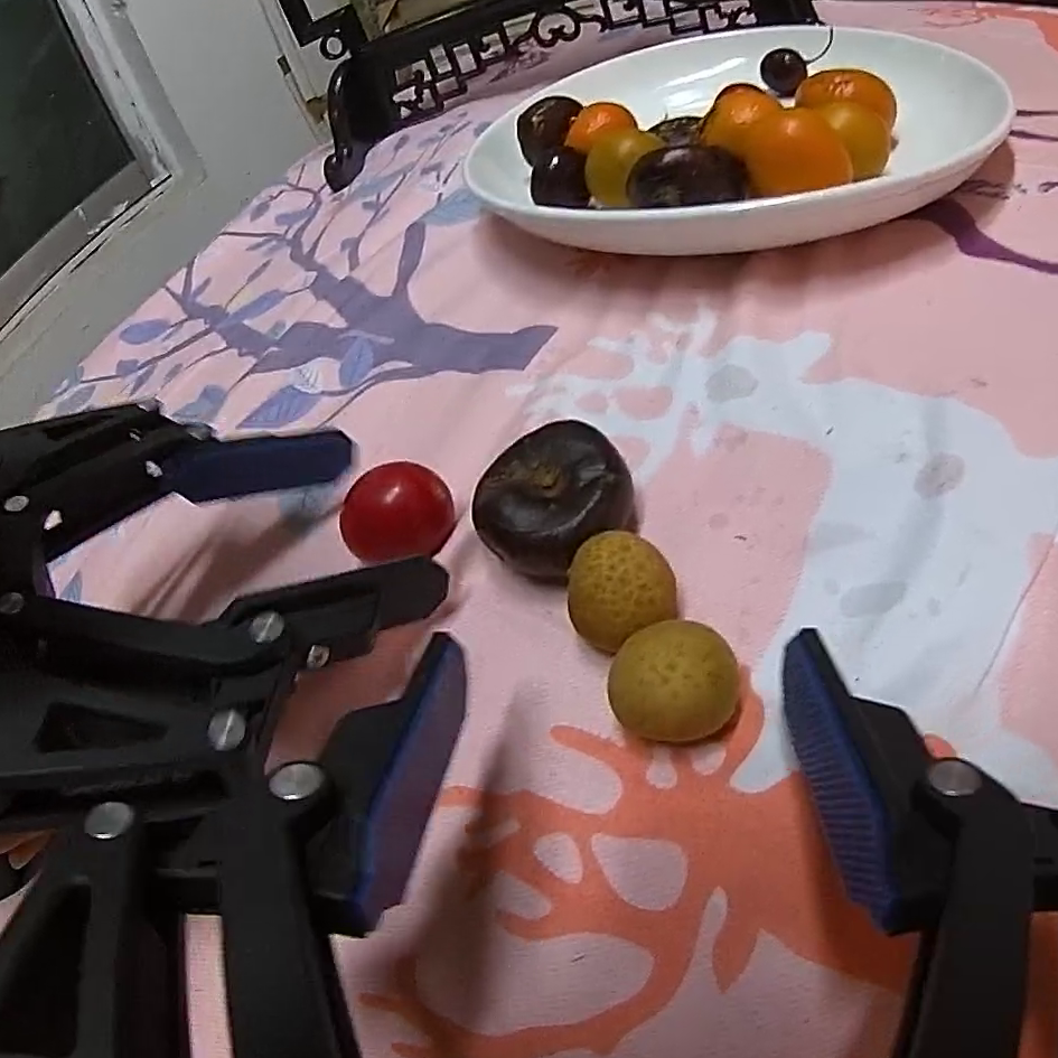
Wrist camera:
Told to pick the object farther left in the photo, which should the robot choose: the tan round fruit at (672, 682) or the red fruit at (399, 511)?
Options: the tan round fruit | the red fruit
the red fruit
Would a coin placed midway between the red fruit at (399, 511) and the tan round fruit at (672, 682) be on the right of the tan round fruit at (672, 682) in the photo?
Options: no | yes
no
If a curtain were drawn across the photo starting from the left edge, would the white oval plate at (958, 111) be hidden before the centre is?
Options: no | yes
no
